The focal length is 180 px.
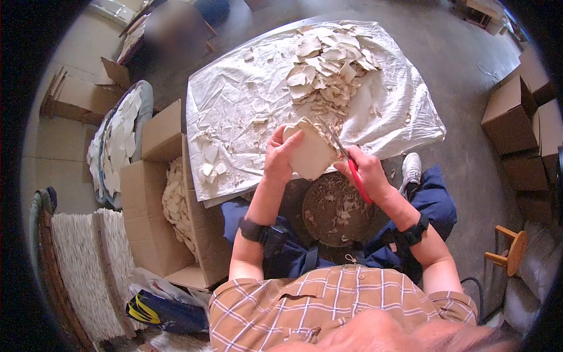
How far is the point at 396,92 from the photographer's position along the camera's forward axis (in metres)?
0.422

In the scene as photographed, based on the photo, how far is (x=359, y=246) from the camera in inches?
22.07

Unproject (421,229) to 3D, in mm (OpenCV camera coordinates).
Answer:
(238, 81, 271)

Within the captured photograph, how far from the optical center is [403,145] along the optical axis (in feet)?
1.389

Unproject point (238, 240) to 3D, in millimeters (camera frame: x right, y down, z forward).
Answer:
(-113, 108, 340)

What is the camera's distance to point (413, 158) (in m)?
0.640

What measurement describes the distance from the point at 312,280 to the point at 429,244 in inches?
9.17

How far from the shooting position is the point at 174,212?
0.731 meters

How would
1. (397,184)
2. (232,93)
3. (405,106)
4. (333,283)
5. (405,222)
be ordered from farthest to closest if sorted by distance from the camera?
(397,184)
(232,93)
(405,106)
(405,222)
(333,283)

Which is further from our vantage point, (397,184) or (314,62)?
(397,184)

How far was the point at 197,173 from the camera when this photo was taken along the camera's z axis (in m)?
0.559

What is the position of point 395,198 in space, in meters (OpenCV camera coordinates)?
(0.182, 0.021, 0.290)

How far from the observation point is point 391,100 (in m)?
0.429

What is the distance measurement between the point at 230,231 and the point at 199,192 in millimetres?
250

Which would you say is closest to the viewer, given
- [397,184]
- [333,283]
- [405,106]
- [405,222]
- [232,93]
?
[333,283]

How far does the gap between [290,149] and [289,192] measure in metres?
0.479

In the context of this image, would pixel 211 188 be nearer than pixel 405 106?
No

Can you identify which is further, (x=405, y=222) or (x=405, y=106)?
(x=405, y=106)

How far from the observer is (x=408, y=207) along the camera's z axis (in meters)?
0.288

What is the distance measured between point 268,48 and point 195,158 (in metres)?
0.485

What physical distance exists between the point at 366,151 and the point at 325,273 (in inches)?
12.56

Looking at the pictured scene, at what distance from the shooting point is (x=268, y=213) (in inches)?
13.22

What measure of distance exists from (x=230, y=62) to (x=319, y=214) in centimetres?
73.0
